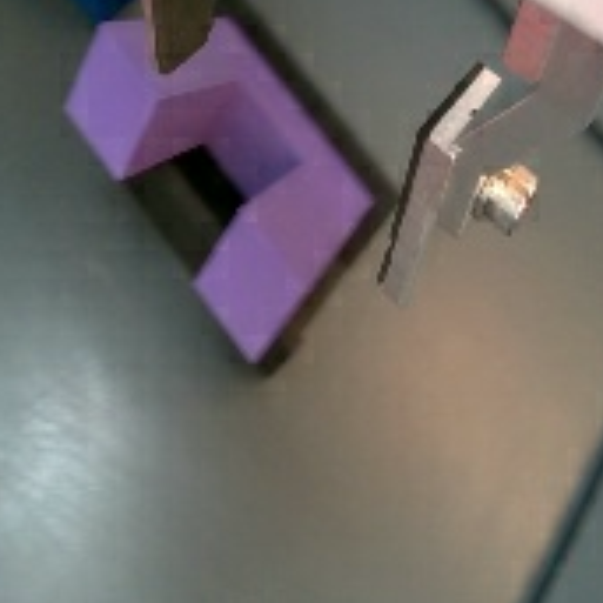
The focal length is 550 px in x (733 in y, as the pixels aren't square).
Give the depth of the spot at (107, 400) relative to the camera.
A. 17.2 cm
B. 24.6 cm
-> B
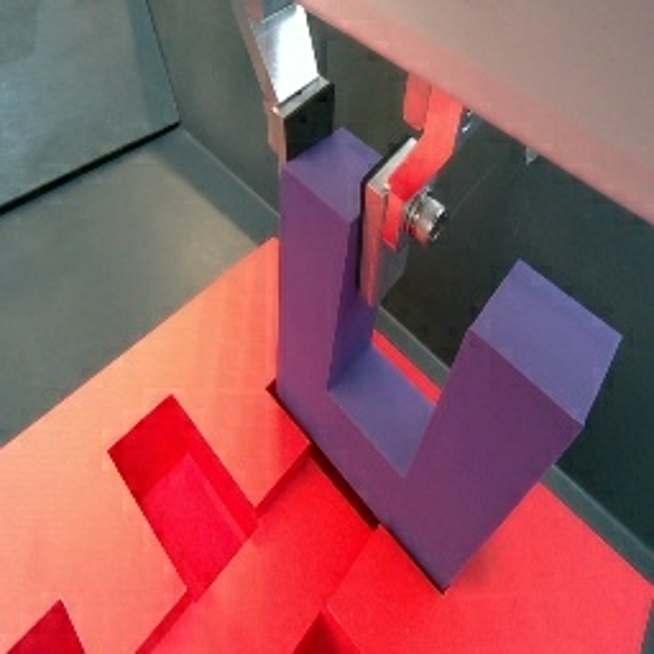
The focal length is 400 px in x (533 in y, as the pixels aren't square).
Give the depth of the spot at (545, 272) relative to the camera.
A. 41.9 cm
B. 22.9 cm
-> B
